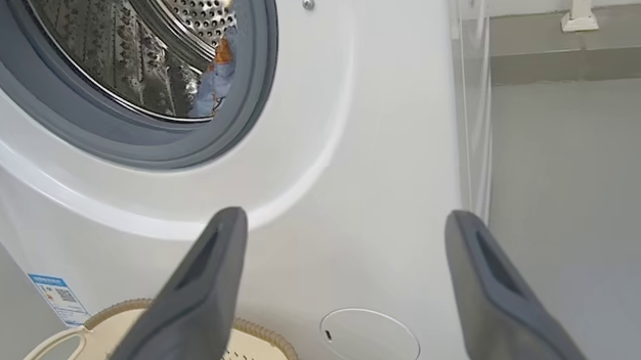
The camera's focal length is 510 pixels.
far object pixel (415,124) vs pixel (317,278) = pixel (317,278)
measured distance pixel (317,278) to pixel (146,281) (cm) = 21.7
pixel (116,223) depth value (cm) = 53.7
